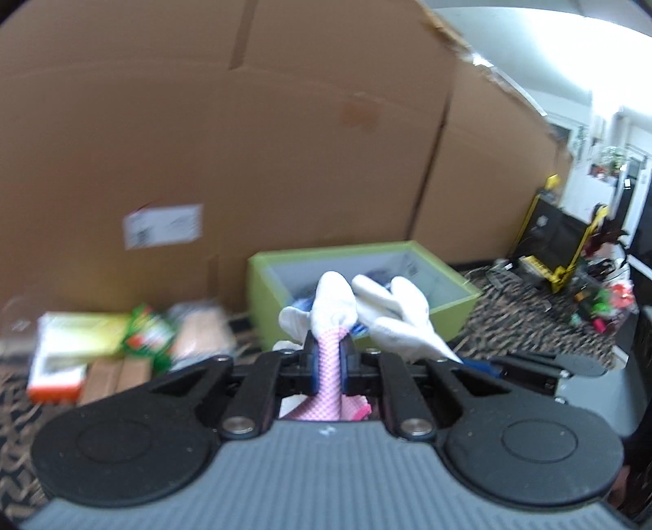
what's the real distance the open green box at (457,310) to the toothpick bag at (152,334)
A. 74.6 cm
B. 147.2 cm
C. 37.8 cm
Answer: C
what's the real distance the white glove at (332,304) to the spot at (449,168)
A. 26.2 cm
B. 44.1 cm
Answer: B
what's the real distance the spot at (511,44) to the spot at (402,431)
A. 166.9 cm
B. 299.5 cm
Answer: B
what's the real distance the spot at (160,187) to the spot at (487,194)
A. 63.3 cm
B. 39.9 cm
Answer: A
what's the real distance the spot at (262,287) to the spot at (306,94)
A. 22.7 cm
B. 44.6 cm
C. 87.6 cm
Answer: A
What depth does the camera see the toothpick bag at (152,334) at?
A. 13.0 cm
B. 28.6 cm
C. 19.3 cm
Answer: B
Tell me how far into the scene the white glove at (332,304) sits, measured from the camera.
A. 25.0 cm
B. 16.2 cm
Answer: B
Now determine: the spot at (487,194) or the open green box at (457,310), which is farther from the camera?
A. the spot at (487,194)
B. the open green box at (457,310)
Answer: A
